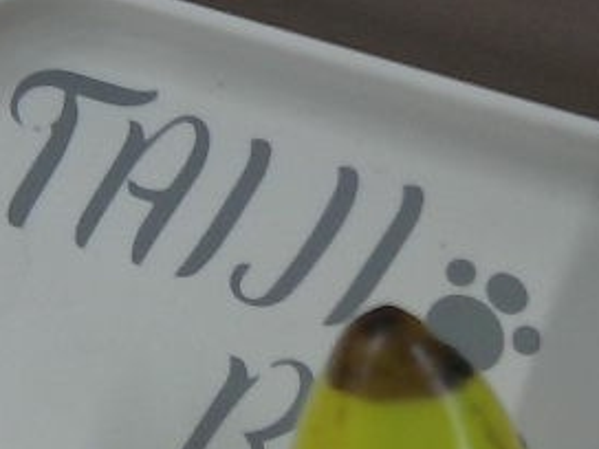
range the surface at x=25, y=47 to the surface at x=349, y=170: 6 centimeters.
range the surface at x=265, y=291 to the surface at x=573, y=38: 7 centimeters.
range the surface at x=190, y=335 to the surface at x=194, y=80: 5 centimeters.
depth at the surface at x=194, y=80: 18 centimeters.
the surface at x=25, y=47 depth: 19 centimeters.
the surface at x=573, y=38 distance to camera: 17 centimeters.
